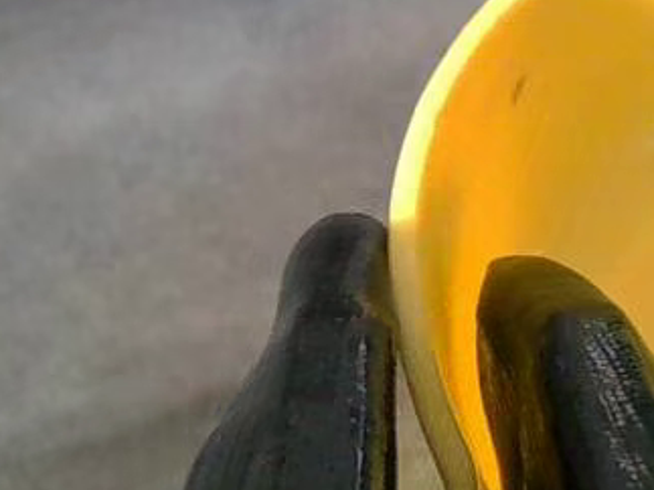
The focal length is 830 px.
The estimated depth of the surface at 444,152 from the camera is 10.0 cm.
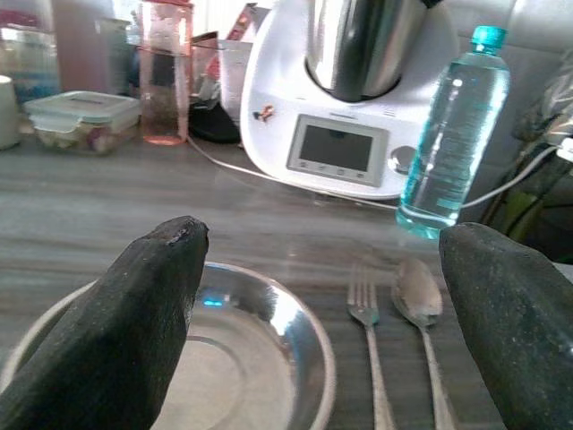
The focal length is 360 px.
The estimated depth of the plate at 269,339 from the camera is 23.0 cm.
